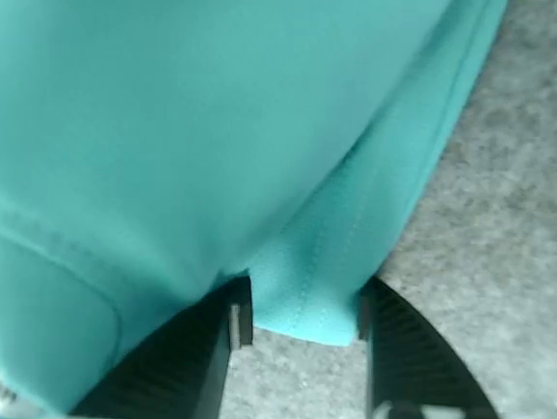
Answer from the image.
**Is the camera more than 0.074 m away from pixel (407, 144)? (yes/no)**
yes

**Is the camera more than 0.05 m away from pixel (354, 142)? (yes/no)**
yes

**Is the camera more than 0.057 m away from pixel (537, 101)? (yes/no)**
yes

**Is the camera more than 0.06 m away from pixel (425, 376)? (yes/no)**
yes

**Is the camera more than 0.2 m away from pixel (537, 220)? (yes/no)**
no

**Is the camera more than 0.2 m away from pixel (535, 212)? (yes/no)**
no

